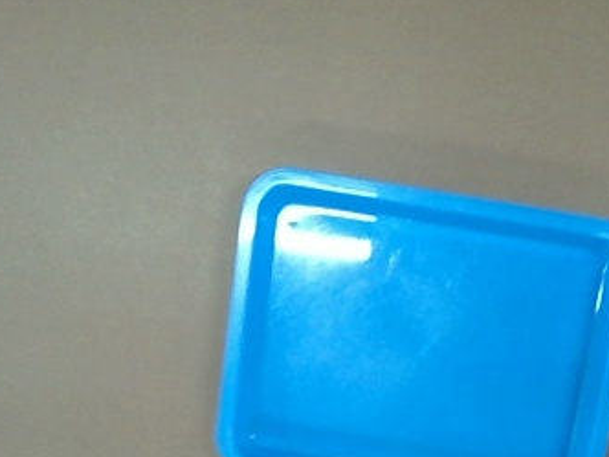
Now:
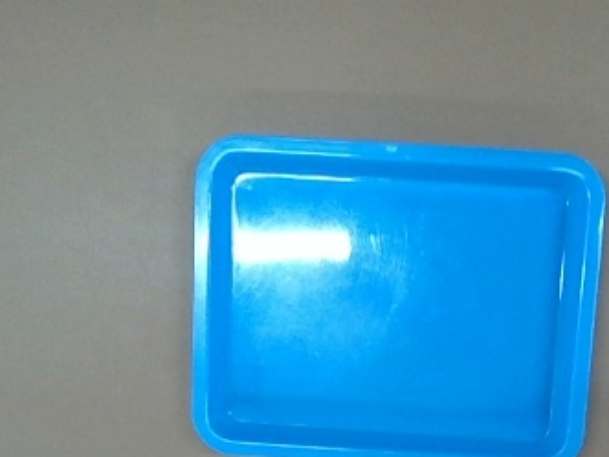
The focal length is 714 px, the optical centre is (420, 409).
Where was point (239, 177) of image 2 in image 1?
[286, 208]
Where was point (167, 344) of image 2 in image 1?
[198, 362]
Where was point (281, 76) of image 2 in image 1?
[338, 112]
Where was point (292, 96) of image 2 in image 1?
[346, 133]
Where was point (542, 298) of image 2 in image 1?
[570, 356]
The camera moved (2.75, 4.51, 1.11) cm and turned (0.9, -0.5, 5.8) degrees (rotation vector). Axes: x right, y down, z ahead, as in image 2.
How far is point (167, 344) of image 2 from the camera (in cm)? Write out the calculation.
Same point in image 1: (198, 362)
Lens distortion: small
Without the rotation = (198, 362) rotated by (-0.9, 0.5, -5.8) degrees = (202, 396)
Shift in y = 396 − 344 = 52 px
Pixels from centre = 396 − 409 = -13 px
Depth = (focal length × move down − pixels from centre × move ahead) / shift = (714 × 4.51 − (-13) × 1.11) / 52 = (3220.14 − (-14.43)) / 52 = 3234.57 / 52 = 62.2 cm
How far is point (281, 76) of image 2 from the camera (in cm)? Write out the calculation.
Same point in image 1: (338, 112)
Lens distortion: small
Without the rotation = (338, 112) rotated by (-0.9, 0.5, -5.8) degrees = (316, 135)
Shift in y = 135 − 76 = 59 px
Pixels from centre = 135 − 409 = -274 px
Depth = (focal length × move down − pixels from centre × move ahead) / shift = (714 × 4.51 − (-274) × 1.11) / 59 = (3220.14 − (-304.14)) / 59 = 3524.28 / 59 = 59.7 cm
